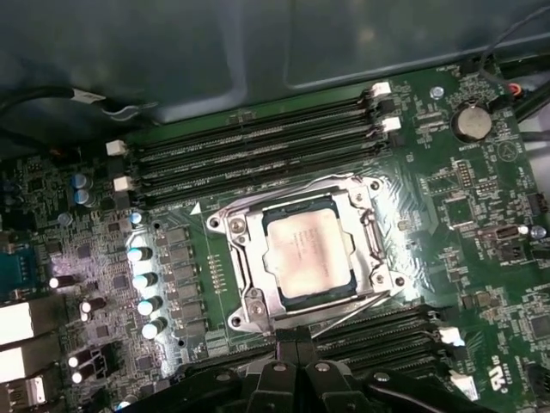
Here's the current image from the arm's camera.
Would the chip at (x=306, y=249) go between two walls 2 centimetres apart? Yes or no?
Answer:
No
What depth would a depth sensor at the camera report for the chip at (x=306, y=249), in cm? Just the number.
Answer:
18.5
